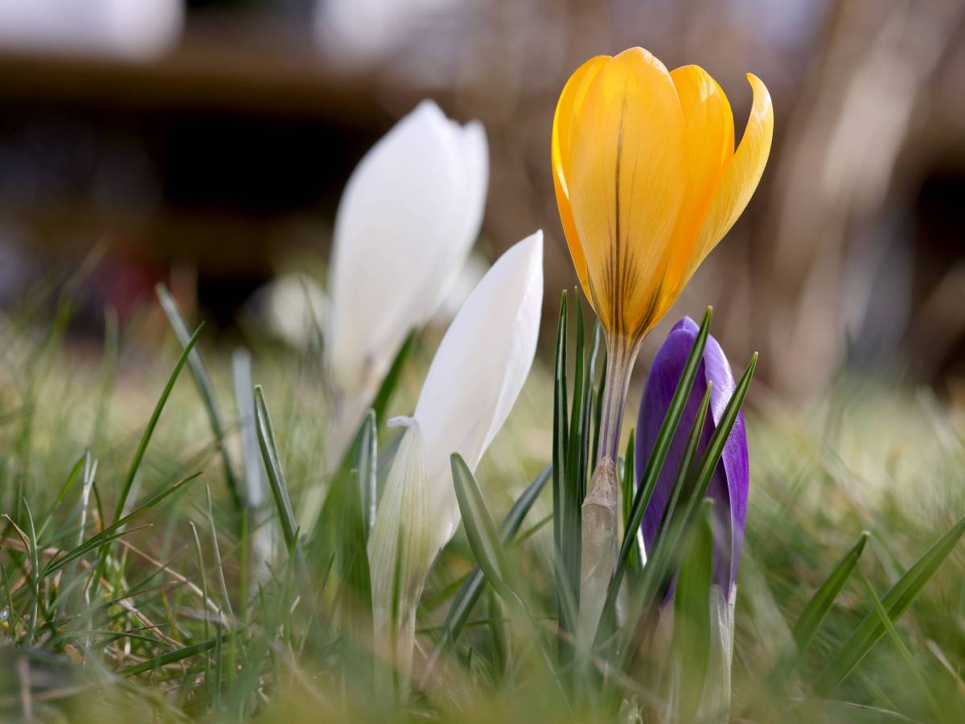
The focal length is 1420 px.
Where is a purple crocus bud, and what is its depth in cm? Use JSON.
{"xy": [729, 459], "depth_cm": 17.7}
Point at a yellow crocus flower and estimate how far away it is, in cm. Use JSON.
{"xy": [643, 226], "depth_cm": 16.9}
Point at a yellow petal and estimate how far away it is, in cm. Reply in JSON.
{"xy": [626, 184], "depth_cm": 16.7}
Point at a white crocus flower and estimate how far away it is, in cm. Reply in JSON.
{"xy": [449, 429], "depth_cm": 18.4}
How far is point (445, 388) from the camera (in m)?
0.18
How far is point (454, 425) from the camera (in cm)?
18.4
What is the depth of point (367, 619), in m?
0.18
